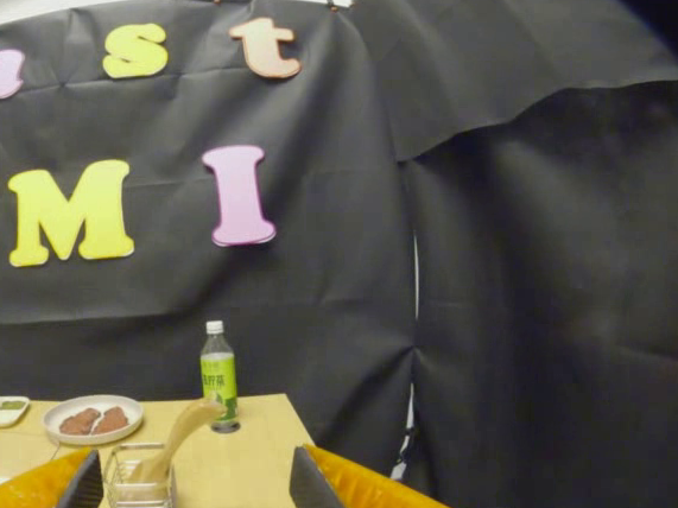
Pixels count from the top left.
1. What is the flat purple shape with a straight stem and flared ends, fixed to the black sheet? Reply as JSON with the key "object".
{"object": "letter I"}
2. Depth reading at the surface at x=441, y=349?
98.6 cm
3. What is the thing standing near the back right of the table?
A bottle
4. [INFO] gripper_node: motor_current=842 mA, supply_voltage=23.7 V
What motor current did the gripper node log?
842 mA
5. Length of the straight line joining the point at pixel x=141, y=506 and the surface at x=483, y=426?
80.4 cm
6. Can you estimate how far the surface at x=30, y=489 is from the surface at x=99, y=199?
100.8 cm
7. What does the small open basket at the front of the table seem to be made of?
Metal wire
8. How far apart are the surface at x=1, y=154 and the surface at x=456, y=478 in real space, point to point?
165.7 cm
